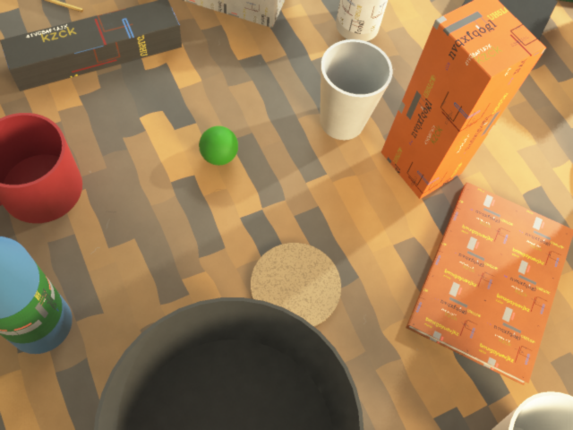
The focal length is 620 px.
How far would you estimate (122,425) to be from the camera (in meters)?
0.54

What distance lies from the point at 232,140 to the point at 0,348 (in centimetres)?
30.5

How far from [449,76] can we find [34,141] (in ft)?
1.39

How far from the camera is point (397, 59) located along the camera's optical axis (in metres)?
0.78

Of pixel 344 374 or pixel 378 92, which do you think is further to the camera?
pixel 378 92

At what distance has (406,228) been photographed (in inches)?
26.52

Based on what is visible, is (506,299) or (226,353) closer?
(226,353)

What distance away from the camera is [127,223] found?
650 mm

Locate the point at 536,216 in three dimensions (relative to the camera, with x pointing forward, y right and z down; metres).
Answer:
(0.680, 0.274, 0.001)

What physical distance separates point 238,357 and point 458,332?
21.9 cm

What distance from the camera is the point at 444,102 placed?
56.7 centimetres

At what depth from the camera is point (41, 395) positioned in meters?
0.57

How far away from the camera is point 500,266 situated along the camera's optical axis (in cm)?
65.0

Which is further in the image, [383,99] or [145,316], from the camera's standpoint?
[383,99]

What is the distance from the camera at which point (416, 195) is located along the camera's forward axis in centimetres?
69.2

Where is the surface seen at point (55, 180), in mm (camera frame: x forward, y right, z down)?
(594, -222, -33)

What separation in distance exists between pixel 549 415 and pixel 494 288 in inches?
5.45
